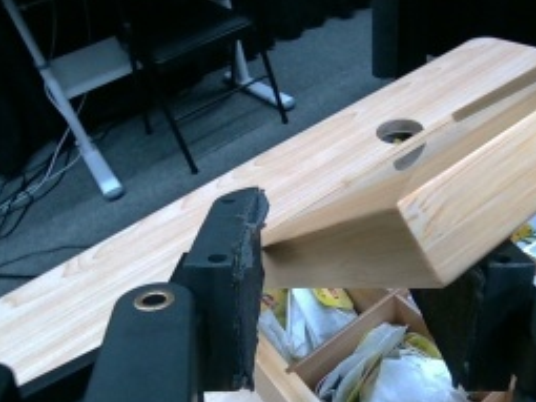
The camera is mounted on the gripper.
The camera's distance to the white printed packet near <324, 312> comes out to 260 millimeters.
